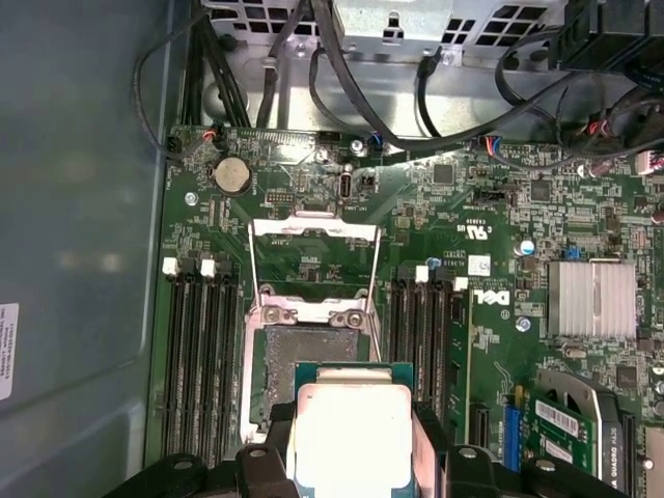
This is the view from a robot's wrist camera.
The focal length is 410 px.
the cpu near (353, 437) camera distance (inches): 5.8
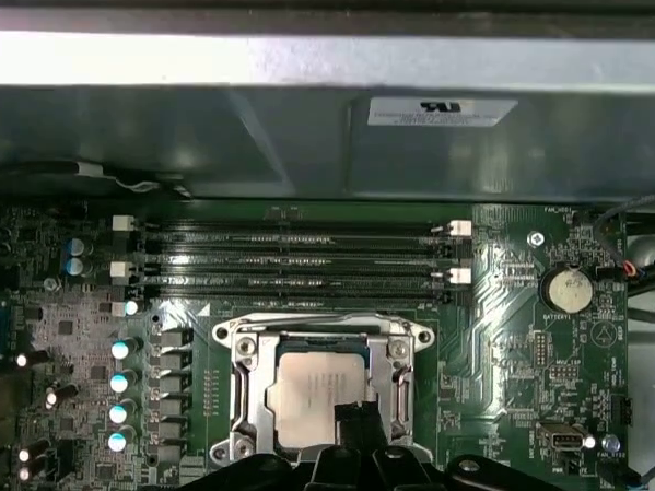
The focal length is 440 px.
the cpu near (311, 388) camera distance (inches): 7.6
